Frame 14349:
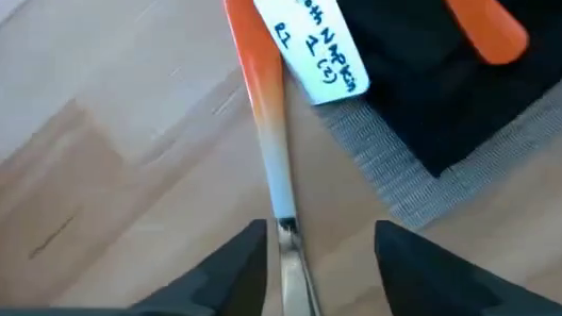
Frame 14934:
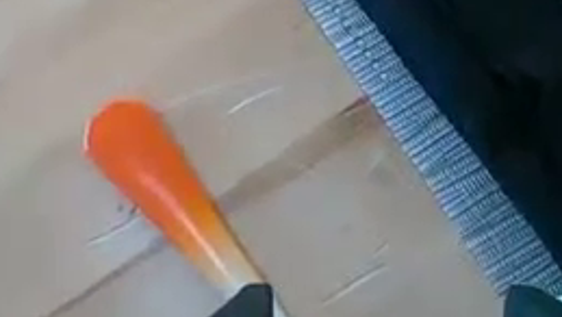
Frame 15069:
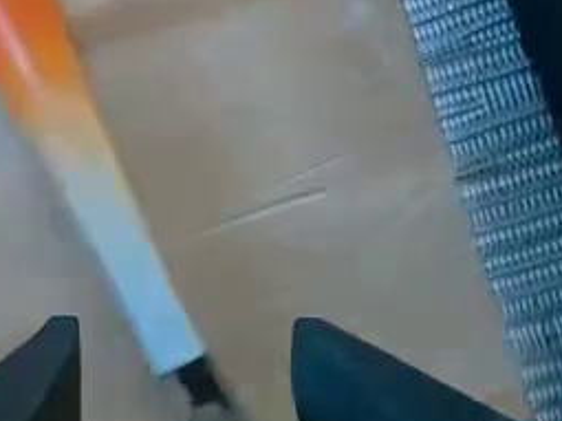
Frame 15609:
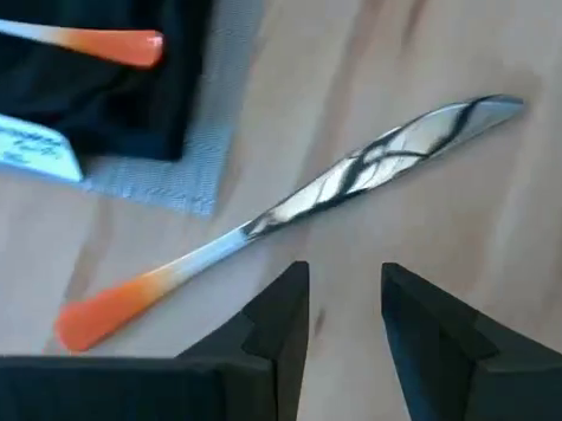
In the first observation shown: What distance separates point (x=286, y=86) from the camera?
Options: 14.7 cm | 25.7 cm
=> 14.7 cm
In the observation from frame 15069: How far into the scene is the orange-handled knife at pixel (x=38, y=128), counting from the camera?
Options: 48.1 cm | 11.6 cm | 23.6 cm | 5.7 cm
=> 11.6 cm
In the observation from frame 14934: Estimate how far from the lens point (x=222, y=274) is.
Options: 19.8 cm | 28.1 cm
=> 19.8 cm
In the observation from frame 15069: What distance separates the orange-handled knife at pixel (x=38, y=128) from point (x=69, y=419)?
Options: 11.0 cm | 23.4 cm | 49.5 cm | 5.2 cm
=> 5.2 cm
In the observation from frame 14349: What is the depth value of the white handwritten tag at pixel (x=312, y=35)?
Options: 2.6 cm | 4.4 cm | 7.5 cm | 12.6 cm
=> 12.6 cm
